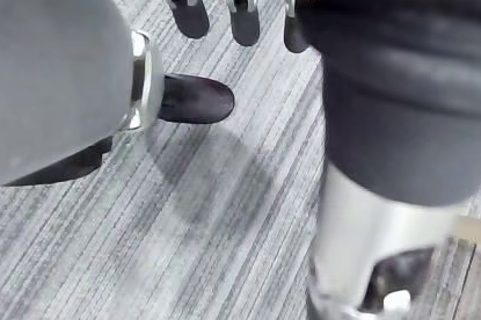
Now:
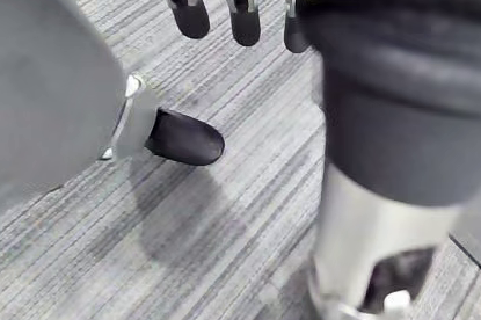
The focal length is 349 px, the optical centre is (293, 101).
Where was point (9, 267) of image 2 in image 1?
[59, 263]
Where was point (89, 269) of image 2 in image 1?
[139, 245]
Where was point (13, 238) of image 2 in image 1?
[53, 236]
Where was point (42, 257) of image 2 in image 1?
[88, 246]
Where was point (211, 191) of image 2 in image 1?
[234, 144]
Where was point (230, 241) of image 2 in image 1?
[266, 186]
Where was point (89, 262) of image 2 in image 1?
[136, 239]
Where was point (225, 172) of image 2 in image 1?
[242, 122]
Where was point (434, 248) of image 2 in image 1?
on the gripper
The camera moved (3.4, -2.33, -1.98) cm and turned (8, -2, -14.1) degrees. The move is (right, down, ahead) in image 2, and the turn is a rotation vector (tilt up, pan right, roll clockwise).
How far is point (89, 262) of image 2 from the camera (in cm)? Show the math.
Same point in image 1: (136, 239)
Lens distortion: small
Without the rotation = (136, 239) rotated by (-8, 2, 14.1) degrees = (106, 251)
Disparity in x = 106 − 89 = 17 px
Pixels from centre = 106 − 293 = -187 px
Depth = (focal length × move right − pixels from centre × move ahead) ÷ disparity = (349 × 3.4 − (-187) × (-1.98)) ÷ 17 = (1186.6 − 370.26) ÷ 17 = 816.34 ÷ 17 = 48.0 cm
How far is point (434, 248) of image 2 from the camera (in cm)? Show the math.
Same point in image 1: it moves with the camera, so can't triangulate
Estimated depth ≈ 8.9 cm
